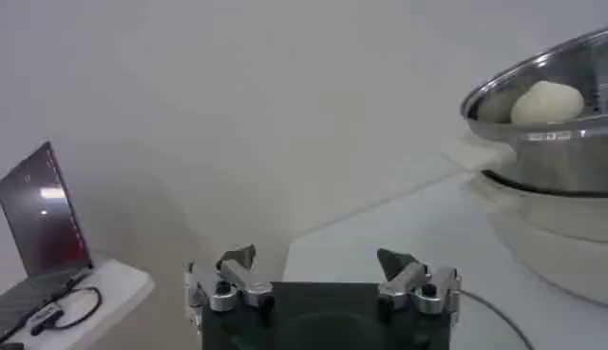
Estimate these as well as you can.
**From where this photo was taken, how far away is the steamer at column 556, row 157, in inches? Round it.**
About 11 in.

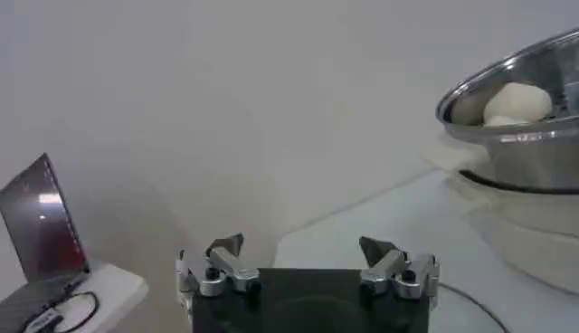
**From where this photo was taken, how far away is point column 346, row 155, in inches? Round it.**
About 28 in.

